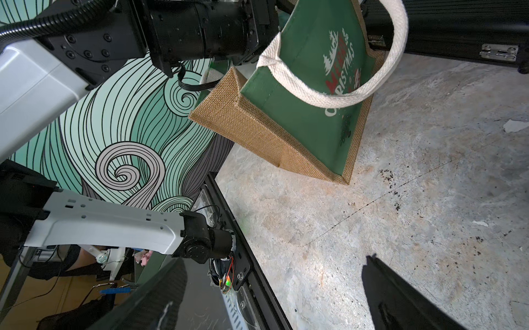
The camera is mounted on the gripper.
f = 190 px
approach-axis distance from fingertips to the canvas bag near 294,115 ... 17.1cm
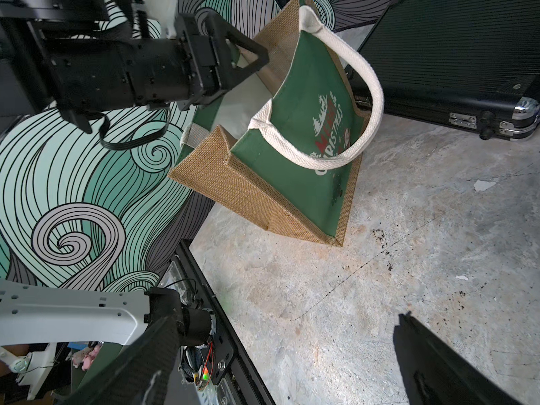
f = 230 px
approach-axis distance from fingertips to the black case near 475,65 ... 27.1cm
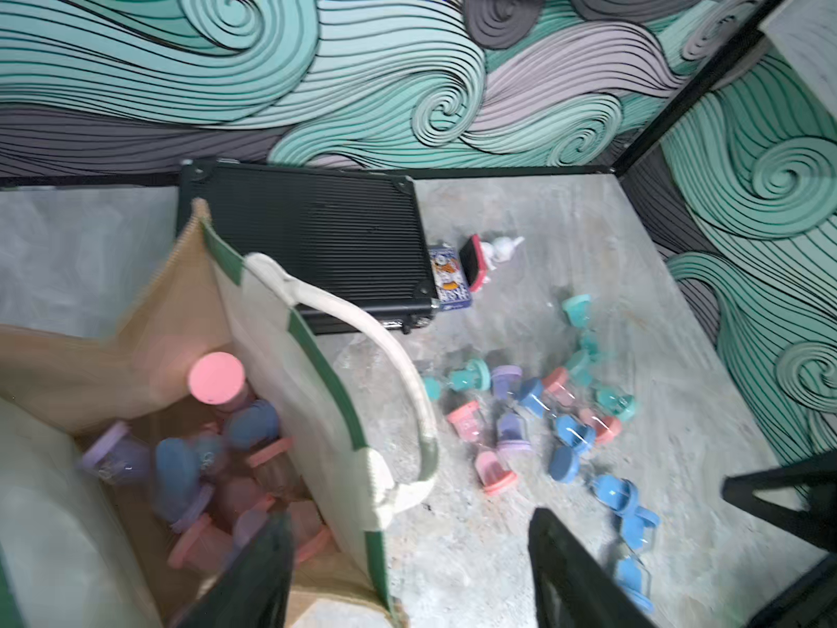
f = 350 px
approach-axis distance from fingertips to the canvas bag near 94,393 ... 13.9cm
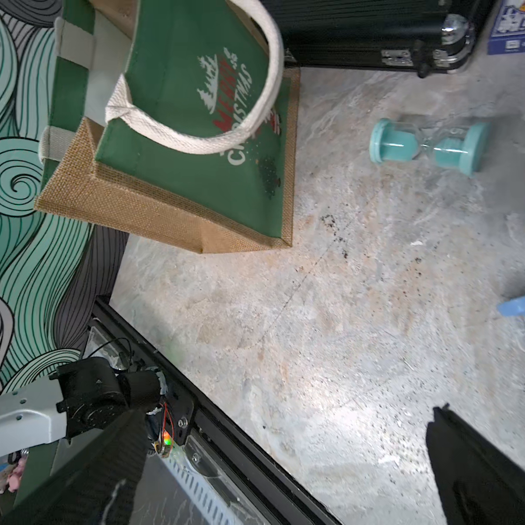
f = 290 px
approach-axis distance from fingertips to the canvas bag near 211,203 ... 23.3cm
